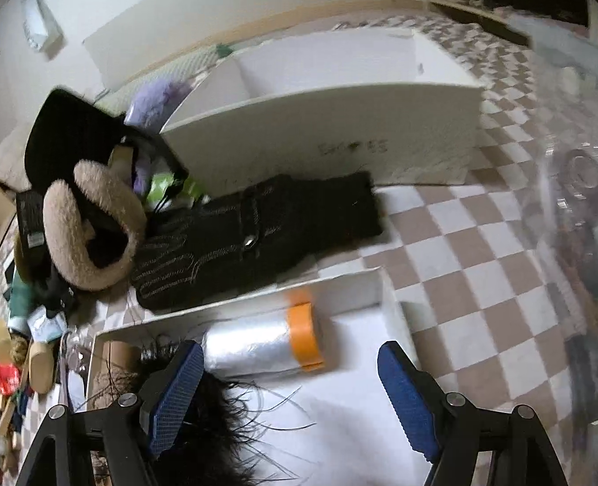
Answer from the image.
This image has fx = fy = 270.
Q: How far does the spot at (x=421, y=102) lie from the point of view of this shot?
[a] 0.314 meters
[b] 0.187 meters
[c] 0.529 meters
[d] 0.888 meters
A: [b]
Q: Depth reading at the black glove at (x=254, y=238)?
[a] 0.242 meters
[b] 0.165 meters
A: [a]
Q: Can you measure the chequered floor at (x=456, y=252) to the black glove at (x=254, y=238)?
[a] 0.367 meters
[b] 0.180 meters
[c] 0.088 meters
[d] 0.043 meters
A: [b]
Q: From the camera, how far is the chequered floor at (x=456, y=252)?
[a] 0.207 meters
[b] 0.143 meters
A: [a]
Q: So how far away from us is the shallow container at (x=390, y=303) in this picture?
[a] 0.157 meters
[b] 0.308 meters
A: [a]
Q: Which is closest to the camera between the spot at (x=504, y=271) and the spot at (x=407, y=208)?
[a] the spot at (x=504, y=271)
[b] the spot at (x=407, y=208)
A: [a]
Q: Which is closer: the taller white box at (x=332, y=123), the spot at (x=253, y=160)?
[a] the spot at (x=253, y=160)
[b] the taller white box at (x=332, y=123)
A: [b]
